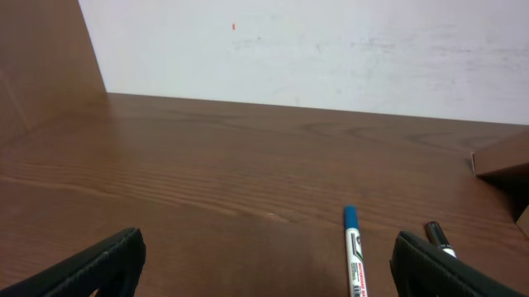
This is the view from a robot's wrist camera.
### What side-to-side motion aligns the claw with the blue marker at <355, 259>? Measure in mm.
About 88 millimetres right.

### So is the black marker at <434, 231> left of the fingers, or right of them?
Pretty sure it's right.

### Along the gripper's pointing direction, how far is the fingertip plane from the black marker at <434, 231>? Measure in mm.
158 millimetres forward.

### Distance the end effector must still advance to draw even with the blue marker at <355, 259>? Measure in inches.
Close to 4.6 inches.

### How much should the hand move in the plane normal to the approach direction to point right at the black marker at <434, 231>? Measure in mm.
Move the gripper 189 millimetres right and 143 millimetres down.

